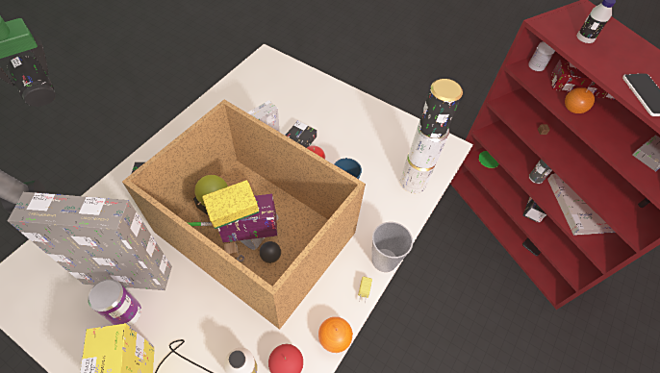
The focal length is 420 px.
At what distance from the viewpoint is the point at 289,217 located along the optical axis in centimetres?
107.5

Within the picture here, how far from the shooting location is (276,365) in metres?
0.819

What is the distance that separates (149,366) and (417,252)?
120.9 cm

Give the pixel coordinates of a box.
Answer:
(302, 134)

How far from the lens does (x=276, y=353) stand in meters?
0.833

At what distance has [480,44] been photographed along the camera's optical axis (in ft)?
8.567

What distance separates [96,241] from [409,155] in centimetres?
71.3

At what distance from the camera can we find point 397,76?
2.413 metres

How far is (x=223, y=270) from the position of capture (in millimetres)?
848

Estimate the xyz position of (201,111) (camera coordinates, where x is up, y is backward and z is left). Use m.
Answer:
(0.225, -1.268, 0.388)

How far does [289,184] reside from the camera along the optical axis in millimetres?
1073

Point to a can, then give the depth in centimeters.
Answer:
(440,108), 88.1 centimeters

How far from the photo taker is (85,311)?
3.011 feet

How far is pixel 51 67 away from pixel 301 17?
1.465m

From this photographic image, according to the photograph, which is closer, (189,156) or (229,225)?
(229,225)

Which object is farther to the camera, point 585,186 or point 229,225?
point 585,186

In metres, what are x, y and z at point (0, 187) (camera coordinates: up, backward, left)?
(-0.002, -0.760, 0.602)

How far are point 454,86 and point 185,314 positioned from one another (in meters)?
0.763
